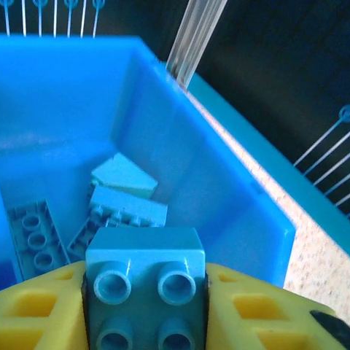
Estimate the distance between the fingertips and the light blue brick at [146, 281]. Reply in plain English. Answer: 1.9 cm, roughly.
